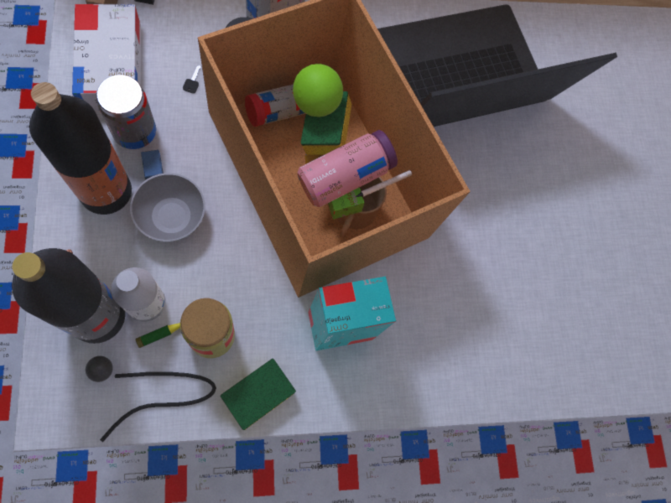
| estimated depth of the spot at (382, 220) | 107.0 cm |
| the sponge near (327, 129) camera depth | 93.8 cm |
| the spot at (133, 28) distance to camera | 105.6 cm |
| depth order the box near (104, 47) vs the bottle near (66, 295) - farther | the box |
